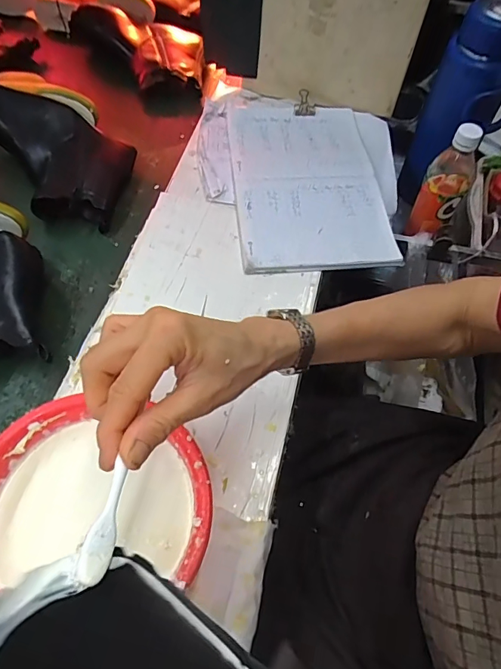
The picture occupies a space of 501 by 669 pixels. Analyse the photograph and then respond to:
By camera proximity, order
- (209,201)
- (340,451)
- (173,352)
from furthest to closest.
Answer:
(209,201)
(340,451)
(173,352)

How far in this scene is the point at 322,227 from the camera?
58.8 cm

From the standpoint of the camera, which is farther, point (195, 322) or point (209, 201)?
point (209, 201)

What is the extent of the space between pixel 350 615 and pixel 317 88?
0.72 meters

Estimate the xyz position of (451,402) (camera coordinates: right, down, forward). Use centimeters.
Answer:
(32.5, 11.0, 71.7)

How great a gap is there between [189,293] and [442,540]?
372 millimetres

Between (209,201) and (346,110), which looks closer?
(209,201)

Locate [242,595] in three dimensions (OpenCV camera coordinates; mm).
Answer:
(-7, 226, 384)

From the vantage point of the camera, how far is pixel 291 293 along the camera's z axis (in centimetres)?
55.1

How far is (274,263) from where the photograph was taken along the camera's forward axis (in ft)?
1.82

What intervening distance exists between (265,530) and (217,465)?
0.08m

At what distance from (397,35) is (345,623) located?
726 millimetres

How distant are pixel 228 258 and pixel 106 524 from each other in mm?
389

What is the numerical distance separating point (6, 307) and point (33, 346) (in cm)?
5.1

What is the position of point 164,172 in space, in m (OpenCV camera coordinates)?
(-0.134, -0.251, 0.687)

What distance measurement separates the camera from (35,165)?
64.0 cm

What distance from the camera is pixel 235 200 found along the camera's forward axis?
0.61 m

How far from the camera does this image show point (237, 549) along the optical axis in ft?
1.29

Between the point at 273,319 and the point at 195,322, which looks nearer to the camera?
the point at 195,322

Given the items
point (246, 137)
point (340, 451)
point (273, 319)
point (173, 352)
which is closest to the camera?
point (173, 352)

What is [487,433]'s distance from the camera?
0.30m

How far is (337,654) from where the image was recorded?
390mm

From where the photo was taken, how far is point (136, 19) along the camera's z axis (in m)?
0.81
